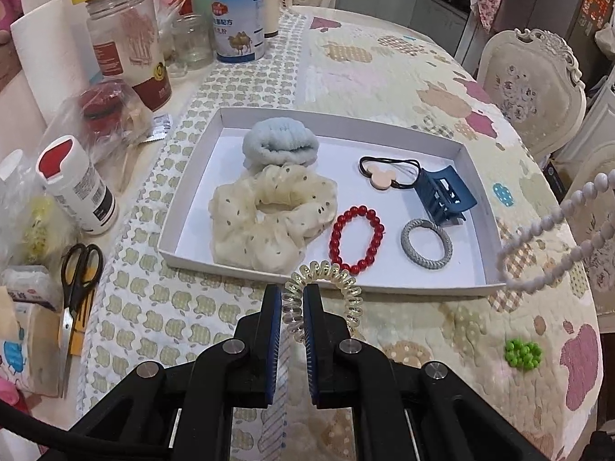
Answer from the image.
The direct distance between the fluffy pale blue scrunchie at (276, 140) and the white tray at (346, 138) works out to 4.6 inches.
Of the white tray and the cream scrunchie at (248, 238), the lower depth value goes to the cream scrunchie.
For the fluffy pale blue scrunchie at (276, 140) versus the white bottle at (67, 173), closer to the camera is the white bottle.
